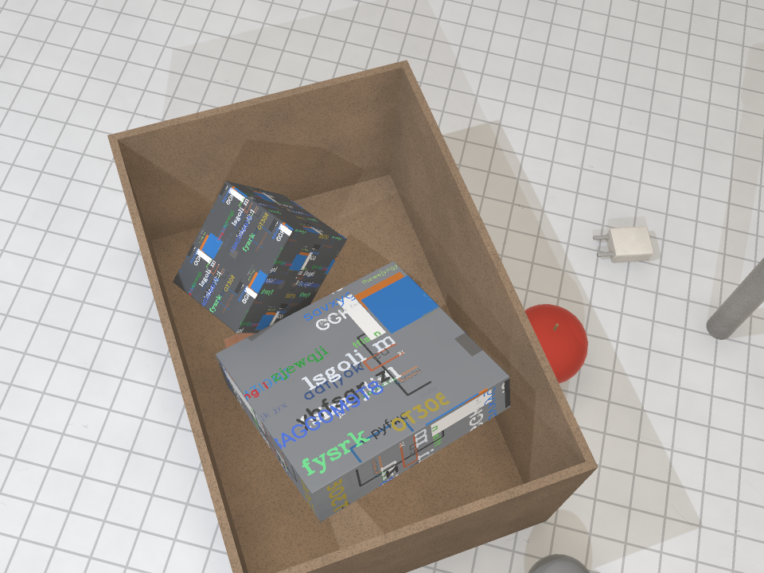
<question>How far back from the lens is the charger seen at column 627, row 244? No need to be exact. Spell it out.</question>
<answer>ninety-two centimetres</answer>
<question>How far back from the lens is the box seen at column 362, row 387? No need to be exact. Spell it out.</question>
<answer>sixty-nine centimetres</answer>
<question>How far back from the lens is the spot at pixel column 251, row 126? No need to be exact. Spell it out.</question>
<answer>eighty centimetres</answer>
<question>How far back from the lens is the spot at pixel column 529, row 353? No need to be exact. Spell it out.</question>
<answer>seventy-one centimetres</answer>
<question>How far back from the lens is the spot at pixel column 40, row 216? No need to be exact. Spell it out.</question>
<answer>ninety-two centimetres</answer>
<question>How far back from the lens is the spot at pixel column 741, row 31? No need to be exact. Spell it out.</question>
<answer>one hundred seven centimetres</answer>
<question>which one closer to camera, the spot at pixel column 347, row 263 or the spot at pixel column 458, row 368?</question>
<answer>the spot at pixel column 458, row 368</answer>
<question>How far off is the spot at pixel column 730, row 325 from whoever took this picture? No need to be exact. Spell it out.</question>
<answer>eighty-seven centimetres</answer>
